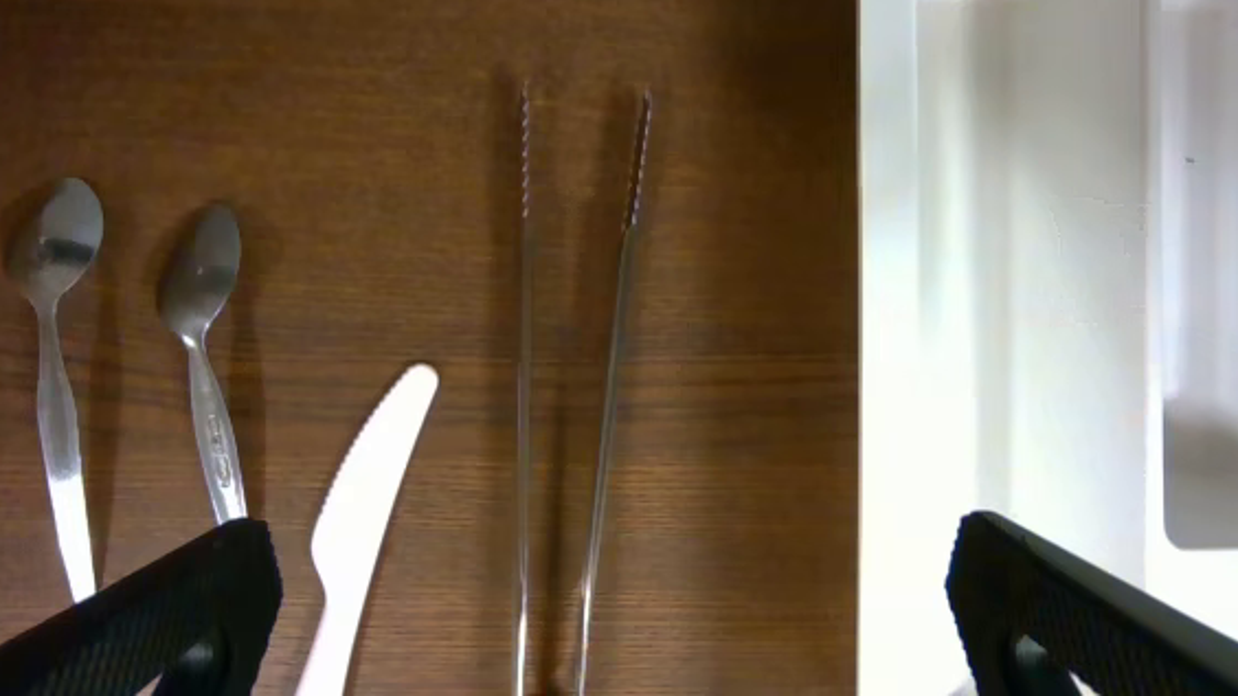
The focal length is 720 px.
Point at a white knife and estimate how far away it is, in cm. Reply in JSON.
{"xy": [356, 512], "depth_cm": 23.7}
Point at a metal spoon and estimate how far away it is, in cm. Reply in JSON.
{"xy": [200, 279], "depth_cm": 23.3}
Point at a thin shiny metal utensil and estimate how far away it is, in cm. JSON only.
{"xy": [644, 126], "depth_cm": 24.8}
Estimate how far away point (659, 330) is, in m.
0.248
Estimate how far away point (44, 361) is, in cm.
23.0
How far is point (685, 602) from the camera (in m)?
0.248
